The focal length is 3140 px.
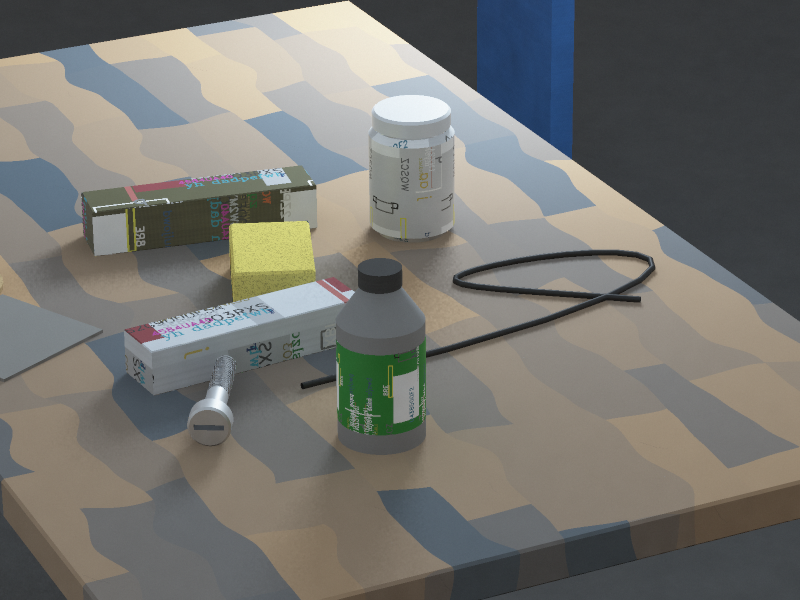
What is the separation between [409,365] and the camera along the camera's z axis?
2.120m

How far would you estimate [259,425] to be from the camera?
2.182m

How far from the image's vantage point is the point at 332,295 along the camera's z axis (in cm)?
229.3

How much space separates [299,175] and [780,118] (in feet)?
6.642

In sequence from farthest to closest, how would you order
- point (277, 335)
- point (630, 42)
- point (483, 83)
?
point (630, 42) → point (483, 83) → point (277, 335)

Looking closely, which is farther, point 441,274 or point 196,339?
point 441,274

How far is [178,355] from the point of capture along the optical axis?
87.50 inches

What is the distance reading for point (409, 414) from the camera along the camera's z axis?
84.07 inches

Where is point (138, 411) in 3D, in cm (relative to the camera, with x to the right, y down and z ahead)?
(-18.3, 7.8, 220.3)

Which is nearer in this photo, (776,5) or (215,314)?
(215,314)

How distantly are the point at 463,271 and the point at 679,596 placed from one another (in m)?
0.911

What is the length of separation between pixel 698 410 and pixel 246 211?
44.9 cm

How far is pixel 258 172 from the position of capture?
2.498 meters

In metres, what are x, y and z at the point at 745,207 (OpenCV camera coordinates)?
(0.454, -0.121, 4.129)

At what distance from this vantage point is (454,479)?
2108 millimetres

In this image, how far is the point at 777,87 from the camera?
4524 mm

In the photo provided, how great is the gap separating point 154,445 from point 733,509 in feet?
1.306
